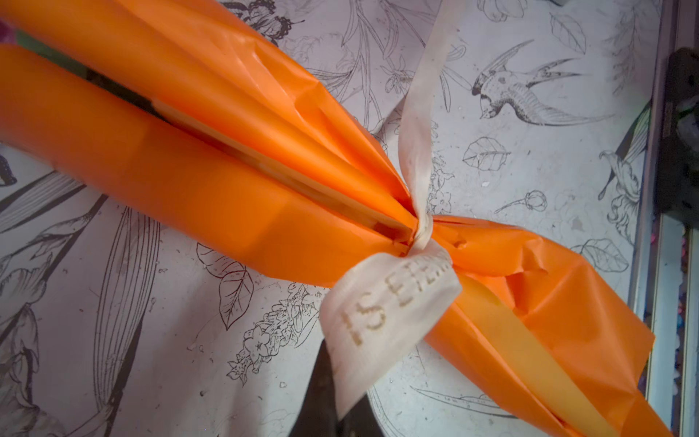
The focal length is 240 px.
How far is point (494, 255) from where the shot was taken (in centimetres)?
16.2

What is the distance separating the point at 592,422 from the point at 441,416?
8.4 cm

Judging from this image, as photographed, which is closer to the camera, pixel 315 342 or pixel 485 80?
pixel 315 342

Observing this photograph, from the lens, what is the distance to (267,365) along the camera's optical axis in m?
0.18

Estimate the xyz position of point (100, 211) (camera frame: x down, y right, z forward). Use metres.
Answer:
(-0.001, -0.184, 0.193)

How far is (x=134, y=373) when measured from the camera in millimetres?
170

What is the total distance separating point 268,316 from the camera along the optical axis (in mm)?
186

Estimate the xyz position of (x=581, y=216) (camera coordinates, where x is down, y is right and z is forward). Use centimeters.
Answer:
(0.3, 23.0, 22.8)

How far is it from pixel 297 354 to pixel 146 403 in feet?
0.34

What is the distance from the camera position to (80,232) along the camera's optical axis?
7.40 inches

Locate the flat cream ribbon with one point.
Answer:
(381, 314)

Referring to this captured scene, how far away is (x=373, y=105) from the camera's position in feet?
0.78

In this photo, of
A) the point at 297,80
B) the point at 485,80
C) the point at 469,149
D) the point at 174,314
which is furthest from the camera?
the point at 485,80

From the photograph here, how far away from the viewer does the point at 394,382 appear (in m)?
0.18

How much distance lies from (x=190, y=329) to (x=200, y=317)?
0.40 inches

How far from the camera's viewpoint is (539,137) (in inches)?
9.64

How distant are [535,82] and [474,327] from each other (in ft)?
0.87
